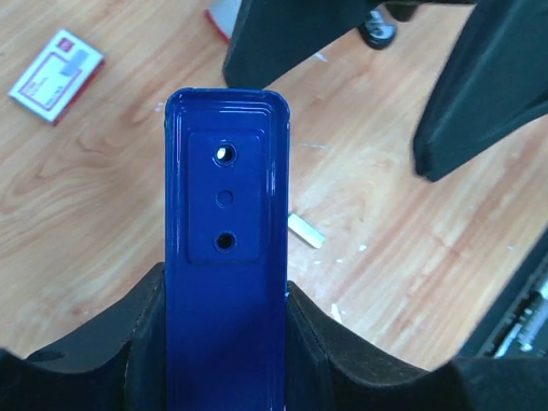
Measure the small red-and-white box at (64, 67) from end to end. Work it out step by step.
True span ≈ 7.0 cm
Opposite edges: (31, 110), (84, 42)
Span in pixels = √((84 - 31)² + (110 - 42)²) = 86 px
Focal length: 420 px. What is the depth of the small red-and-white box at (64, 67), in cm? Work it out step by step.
Depth = focal length · true span / span in pixels = 420 · 7.0 / 86 = 34.2 cm
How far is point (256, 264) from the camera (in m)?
0.117
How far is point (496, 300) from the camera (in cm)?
41.7
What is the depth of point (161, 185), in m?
0.350
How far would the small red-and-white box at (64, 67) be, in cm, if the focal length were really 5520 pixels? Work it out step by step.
Depth = focal length · true span / span in pixels = 5520 · 7.0 / 86 = 449.3 cm
